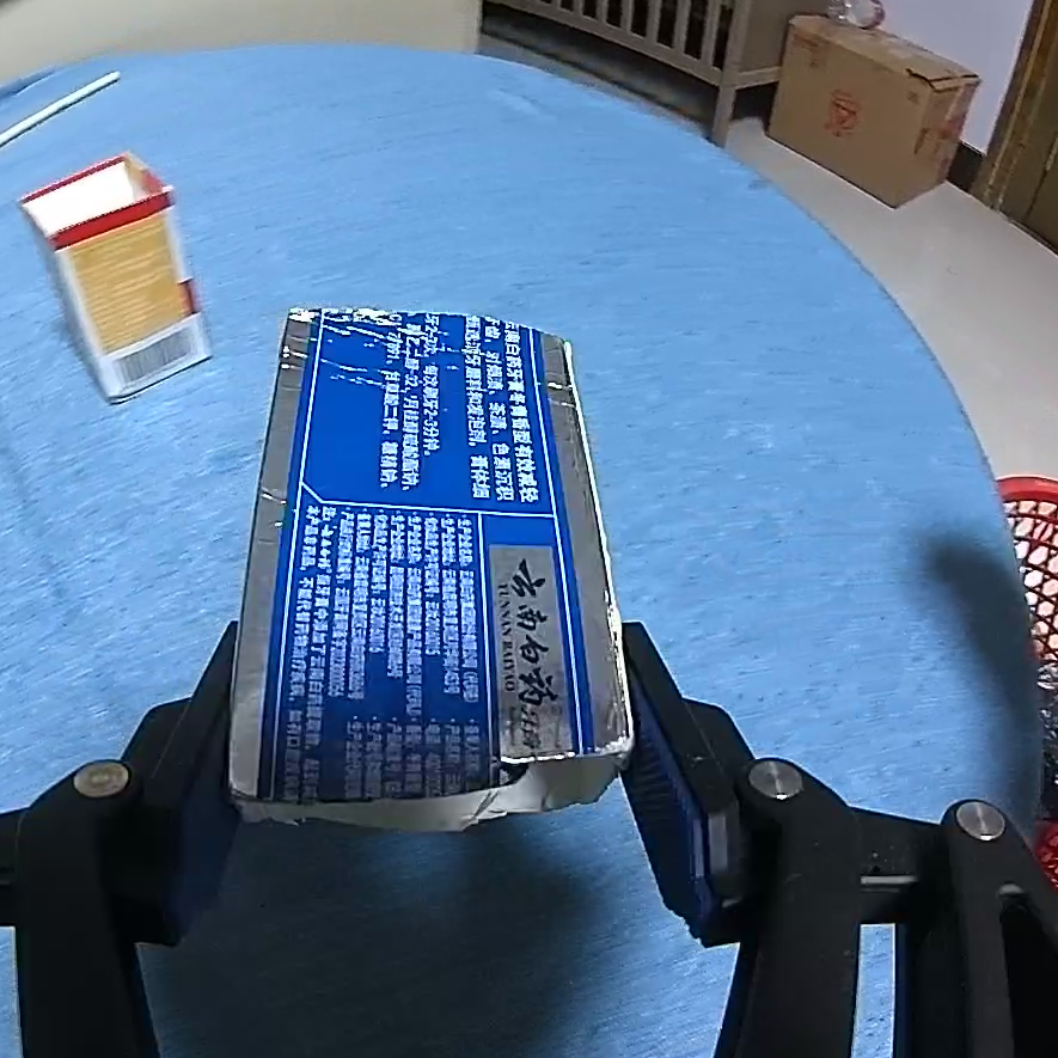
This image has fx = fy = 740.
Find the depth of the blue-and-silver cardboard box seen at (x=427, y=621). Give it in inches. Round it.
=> 4in
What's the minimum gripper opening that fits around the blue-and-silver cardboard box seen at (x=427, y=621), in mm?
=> 54mm
